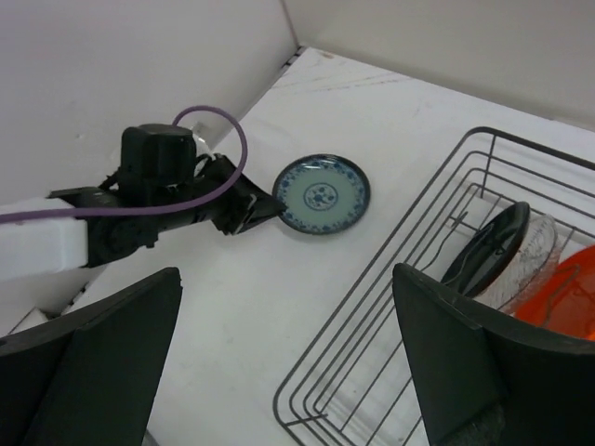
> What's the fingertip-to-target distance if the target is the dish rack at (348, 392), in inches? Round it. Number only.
14
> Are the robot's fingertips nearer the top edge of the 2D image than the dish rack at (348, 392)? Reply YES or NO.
YES.
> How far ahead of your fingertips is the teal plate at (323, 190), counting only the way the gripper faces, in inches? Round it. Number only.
13
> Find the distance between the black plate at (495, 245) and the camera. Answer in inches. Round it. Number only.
15
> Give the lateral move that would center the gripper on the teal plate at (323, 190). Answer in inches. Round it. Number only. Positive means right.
2
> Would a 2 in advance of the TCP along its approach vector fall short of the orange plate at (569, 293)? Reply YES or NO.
YES.
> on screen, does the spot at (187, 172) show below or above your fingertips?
Above.
